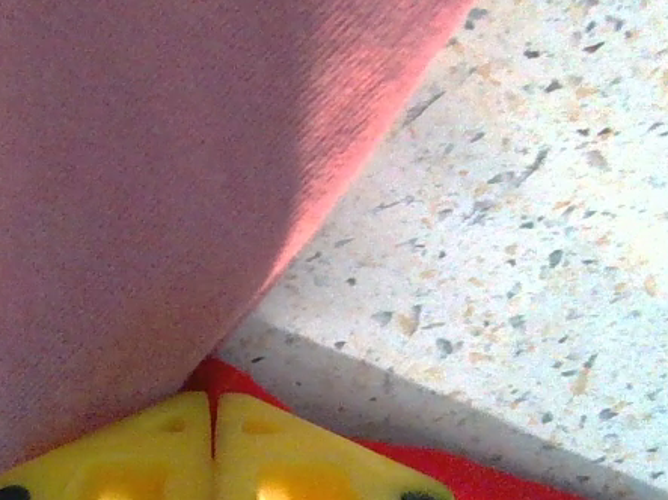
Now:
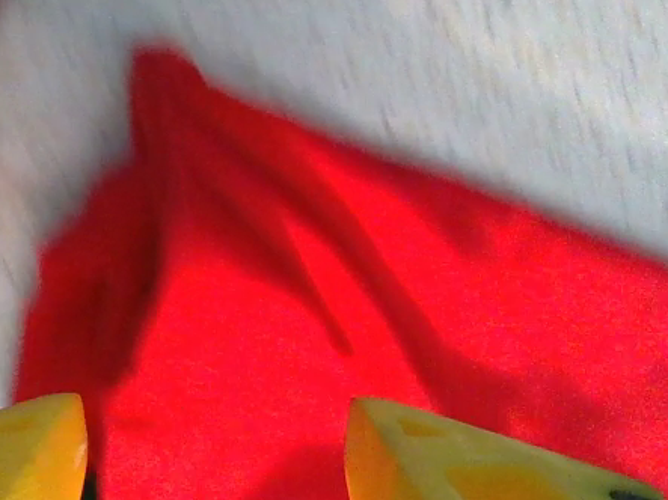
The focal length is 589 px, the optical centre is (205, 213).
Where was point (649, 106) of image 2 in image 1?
out of view
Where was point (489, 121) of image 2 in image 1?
out of view
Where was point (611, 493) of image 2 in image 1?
on the gripper
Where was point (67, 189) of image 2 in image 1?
hidden
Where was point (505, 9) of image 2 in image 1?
out of view
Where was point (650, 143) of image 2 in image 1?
out of view
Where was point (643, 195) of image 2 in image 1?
out of view
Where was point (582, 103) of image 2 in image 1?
out of view
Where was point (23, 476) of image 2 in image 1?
on the gripper
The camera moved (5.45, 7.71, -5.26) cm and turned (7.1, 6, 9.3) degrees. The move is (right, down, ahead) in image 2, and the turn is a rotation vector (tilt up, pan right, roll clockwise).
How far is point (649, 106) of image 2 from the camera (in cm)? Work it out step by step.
Match in image 1: out of view, so can't triangulate
Depth ≈ 20.6 cm
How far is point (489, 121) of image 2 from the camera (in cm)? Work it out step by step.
Match in image 1: out of view, so can't triangulate
Depth ≈ 19.2 cm
